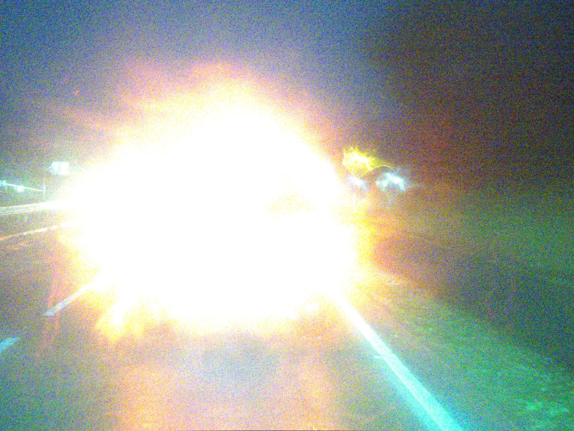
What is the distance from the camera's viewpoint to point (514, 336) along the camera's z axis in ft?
36.9

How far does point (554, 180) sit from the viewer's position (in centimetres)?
3348

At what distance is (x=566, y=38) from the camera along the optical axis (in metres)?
31.7

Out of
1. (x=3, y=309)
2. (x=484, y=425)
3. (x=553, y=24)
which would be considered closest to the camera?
(x=484, y=425)

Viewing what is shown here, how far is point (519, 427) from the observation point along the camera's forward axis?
25.1ft

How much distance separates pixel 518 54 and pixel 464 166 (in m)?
7.97

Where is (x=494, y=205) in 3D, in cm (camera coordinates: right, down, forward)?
(688, -34, 4093)

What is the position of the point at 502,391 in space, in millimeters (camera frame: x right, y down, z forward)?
(1512, 1226, 8667)

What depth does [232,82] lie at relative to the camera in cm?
1122

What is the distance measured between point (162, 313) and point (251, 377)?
114 cm

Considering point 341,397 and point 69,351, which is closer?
point 341,397

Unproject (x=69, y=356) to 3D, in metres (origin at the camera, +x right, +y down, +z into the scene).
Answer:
(-1.95, 1.25, 10.99)

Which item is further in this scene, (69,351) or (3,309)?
(3,309)

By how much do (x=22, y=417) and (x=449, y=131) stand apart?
46616 mm

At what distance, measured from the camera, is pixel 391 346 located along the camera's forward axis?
39.3 ft

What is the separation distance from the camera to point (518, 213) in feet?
117

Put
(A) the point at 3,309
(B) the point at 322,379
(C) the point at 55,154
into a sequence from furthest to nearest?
(C) the point at 55,154
(A) the point at 3,309
(B) the point at 322,379

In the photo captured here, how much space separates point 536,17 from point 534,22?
17cm

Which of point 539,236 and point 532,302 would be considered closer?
point 532,302

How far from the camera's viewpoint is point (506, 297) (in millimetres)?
16534

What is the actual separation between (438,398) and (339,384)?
38.0 inches

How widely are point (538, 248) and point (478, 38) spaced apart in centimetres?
1337

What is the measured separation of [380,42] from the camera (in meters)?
54.2
